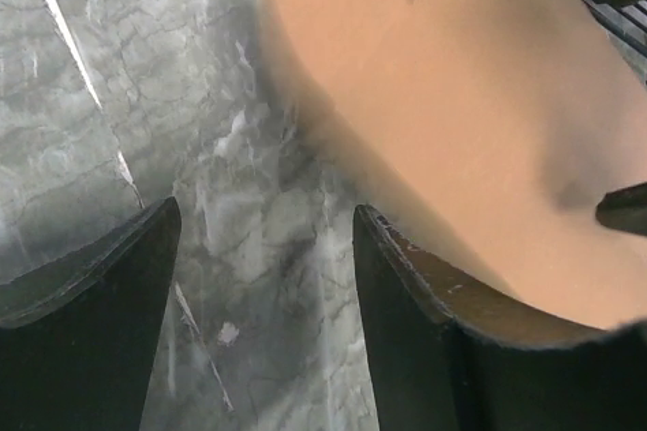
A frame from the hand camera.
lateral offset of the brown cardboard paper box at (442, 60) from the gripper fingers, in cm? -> Right by 5.1 cm.
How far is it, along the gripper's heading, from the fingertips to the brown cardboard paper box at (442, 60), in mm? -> Approximately 36 mm.
